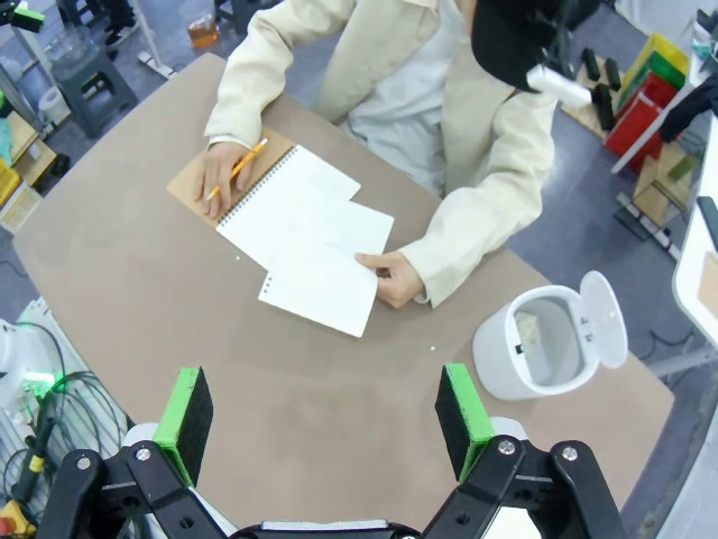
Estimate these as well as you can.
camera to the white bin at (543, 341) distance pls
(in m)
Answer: Somewhere near 0.57 metres.
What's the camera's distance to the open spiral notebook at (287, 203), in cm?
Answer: Depth: 65 centimetres.
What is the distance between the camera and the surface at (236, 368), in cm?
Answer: Its depth is about 57 centimetres.
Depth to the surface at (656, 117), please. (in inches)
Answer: I'd say 57 inches.
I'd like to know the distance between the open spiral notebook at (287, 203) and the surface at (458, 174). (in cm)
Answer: approx 32 centimetres
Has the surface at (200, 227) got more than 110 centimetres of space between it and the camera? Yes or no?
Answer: No.
